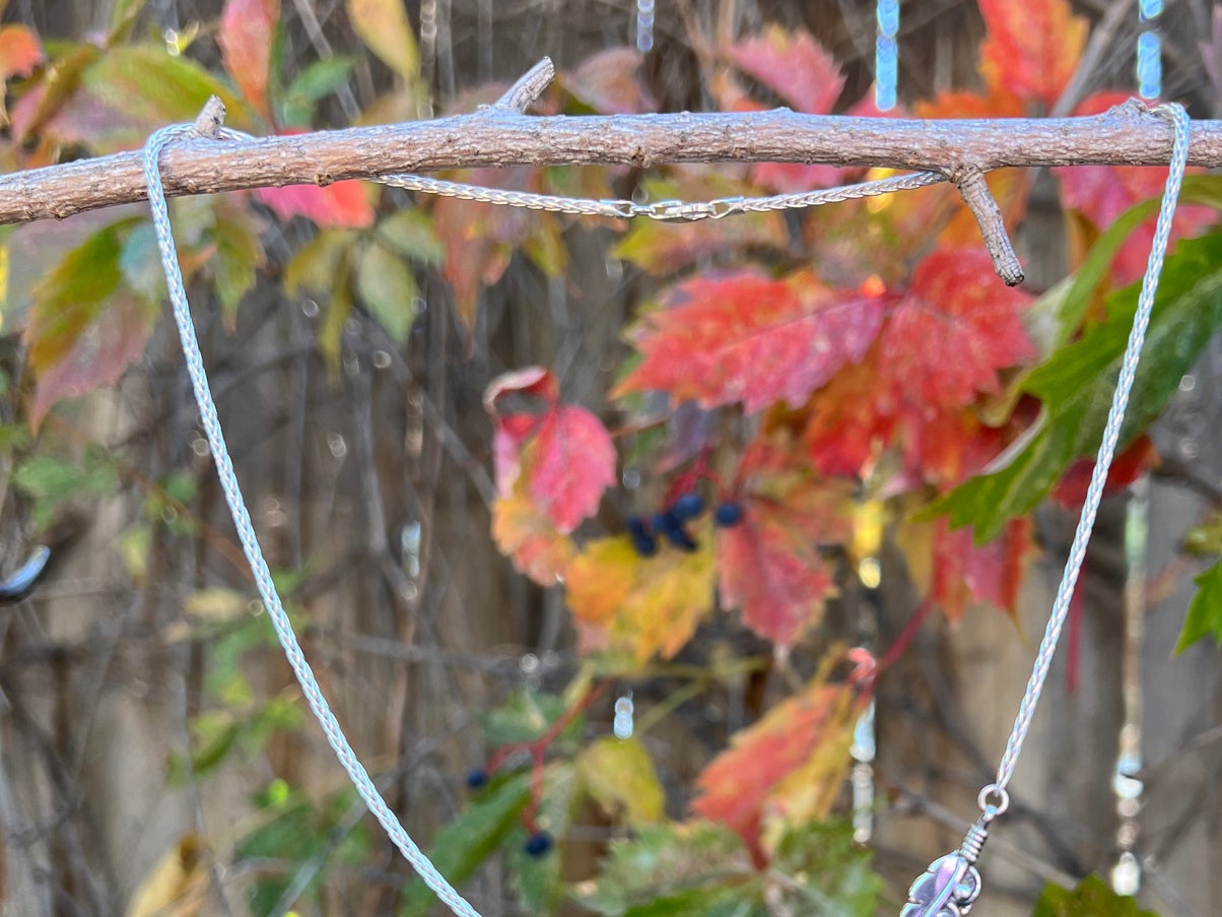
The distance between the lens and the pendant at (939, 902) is 32.6 centimetres.
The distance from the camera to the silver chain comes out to 31.8 centimetres.
